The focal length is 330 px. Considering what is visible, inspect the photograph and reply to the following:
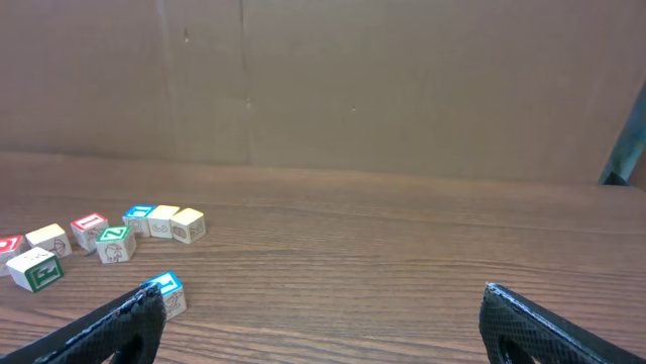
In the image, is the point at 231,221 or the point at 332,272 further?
the point at 231,221

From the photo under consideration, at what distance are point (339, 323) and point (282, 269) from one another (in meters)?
0.10

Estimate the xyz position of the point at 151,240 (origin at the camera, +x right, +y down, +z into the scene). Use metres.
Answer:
(-0.214, 0.076, 0.415)

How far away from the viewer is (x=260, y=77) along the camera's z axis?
57.4cm

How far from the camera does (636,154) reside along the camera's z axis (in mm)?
580

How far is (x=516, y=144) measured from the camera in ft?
1.93

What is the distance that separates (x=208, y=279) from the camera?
0.36 metres

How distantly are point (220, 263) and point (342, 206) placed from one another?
0.669ft

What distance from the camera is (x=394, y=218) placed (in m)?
0.48

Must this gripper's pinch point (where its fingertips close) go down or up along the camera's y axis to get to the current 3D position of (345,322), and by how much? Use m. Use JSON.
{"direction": "down", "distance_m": 0.100}

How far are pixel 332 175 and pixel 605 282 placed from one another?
40.6cm

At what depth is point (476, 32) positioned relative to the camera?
51.6 cm

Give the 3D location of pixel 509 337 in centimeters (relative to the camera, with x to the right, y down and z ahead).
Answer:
(4.7, 3.9, 8.1)

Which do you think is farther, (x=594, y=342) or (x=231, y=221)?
(x=231, y=221)

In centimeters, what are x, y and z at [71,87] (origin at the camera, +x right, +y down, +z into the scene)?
(-46.8, -17.5, 61.0)

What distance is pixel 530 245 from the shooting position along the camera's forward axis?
16.96 inches

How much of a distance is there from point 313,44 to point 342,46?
0.160 ft

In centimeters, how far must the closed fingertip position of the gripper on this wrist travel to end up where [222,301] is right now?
26.8

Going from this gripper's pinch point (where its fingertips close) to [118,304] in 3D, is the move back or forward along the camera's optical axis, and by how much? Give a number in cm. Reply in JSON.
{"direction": "back", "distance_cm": 1.9}

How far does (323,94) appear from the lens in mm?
578

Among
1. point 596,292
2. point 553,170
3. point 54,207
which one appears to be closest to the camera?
point 596,292

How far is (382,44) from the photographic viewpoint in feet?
1.76

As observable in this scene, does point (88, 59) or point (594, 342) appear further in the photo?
point (88, 59)

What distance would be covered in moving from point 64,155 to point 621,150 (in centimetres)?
106.1

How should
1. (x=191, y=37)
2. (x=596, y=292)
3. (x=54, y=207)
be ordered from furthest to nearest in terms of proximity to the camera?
1. (x=191, y=37)
2. (x=54, y=207)
3. (x=596, y=292)

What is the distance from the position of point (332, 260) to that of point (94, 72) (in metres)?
0.56

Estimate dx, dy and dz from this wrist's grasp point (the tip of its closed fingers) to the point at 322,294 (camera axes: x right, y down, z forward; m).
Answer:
(0.003, 0.084, 0.246)
